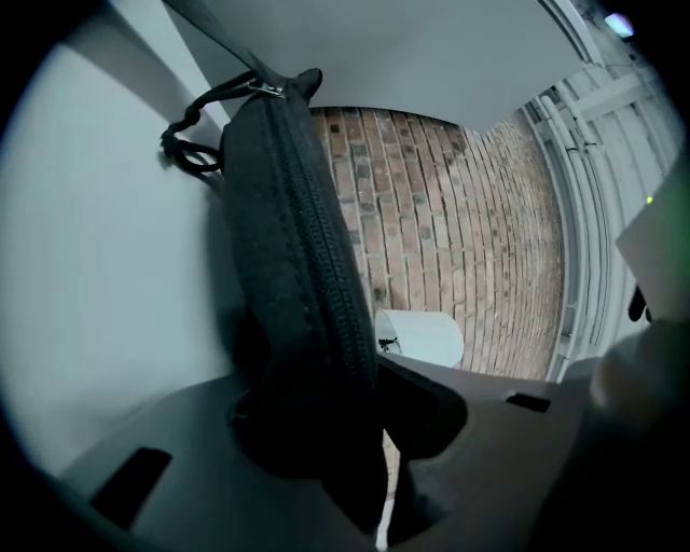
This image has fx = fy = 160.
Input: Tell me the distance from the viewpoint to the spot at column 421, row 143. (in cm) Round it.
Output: That's 45 cm.
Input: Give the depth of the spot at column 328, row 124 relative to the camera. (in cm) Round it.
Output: 41 cm, roughly.
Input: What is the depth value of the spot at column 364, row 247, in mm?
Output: The camera is 454 mm from the spot at column 364, row 247.
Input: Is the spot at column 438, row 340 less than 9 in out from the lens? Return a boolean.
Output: false
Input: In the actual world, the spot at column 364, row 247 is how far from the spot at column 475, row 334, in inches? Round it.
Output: Straight line: 22 in.
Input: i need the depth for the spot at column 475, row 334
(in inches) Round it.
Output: Estimated at 21 in.
